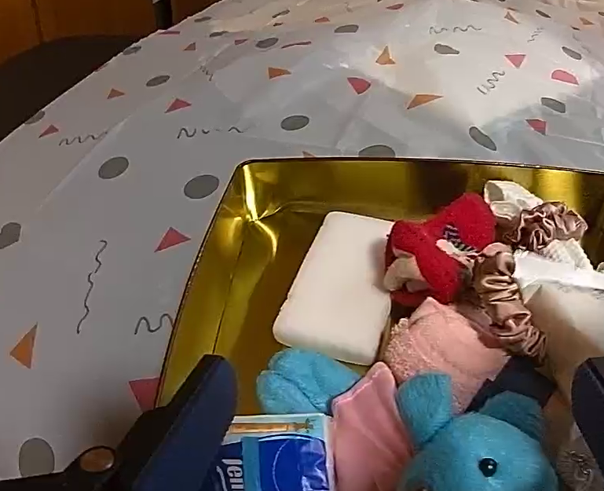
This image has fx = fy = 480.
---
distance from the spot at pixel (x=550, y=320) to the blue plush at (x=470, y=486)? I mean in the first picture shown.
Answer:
A string stretched from the spot at pixel (x=550, y=320) to the blue plush at (x=470, y=486) would measure 0.100 metres.
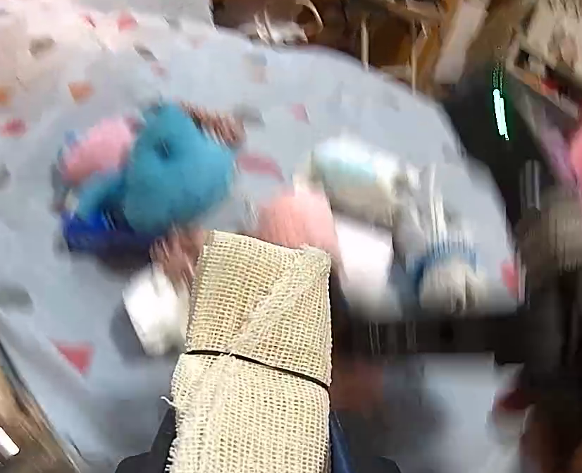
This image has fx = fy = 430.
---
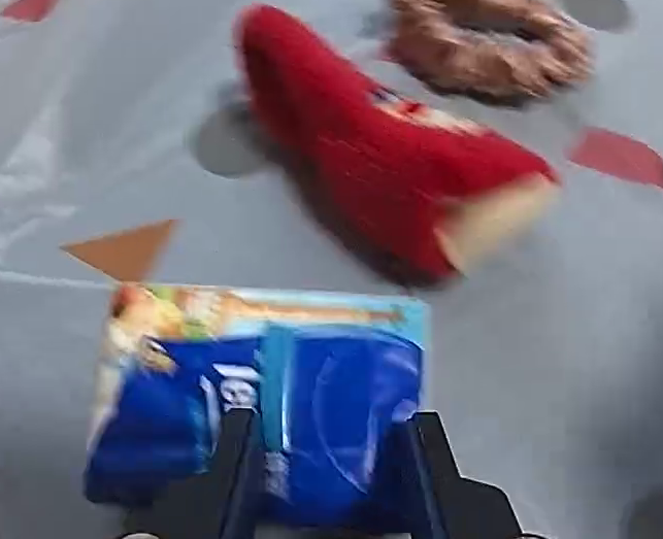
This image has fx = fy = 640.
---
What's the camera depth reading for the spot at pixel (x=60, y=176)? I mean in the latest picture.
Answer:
As far as I can tell, the spot at pixel (x=60, y=176) is 0.195 metres from the camera.
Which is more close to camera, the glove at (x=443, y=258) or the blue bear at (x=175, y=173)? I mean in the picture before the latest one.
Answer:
Of the blue bear at (x=175, y=173) and the glove at (x=443, y=258), the one nearer the lens is the blue bear.
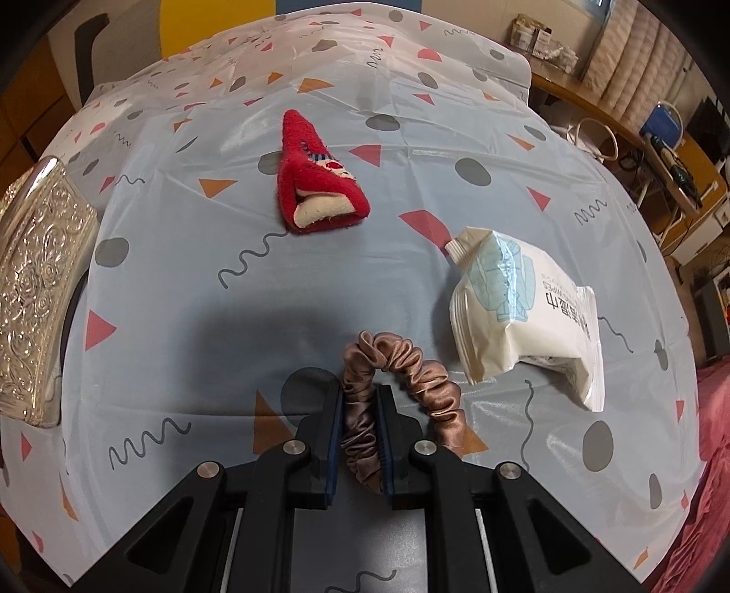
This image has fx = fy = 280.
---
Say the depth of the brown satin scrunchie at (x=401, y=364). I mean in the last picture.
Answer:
The distance between the lens and the brown satin scrunchie at (x=401, y=364) is 0.116 metres.
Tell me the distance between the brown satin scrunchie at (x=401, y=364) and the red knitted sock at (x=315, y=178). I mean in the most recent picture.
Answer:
A string stretched from the brown satin scrunchie at (x=401, y=364) to the red knitted sock at (x=315, y=178) would measure 0.101 metres.
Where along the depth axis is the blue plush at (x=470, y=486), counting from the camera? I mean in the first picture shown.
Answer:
The depth of the blue plush at (x=470, y=486) is 0.152 metres.
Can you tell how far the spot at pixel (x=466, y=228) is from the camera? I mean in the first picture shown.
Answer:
Relative to the camera, the spot at pixel (x=466, y=228) sits at a depth of 0.284 metres.
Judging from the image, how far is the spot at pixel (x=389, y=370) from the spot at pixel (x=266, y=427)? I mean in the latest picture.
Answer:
The distance from the spot at pixel (x=389, y=370) to the spot at pixel (x=266, y=427) is 0.063 metres.
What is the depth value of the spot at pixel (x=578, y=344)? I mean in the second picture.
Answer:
The depth at the spot at pixel (x=578, y=344) is 0.102 metres.
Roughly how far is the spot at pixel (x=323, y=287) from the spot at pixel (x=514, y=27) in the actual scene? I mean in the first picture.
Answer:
A string stretched from the spot at pixel (x=323, y=287) to the spot at pixel (x=514, y=27) would measure 0.509 metres.
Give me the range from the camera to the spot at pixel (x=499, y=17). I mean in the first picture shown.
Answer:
The camera is separated from the spot at pixel (x=499, y=17) by 0.578 metres.
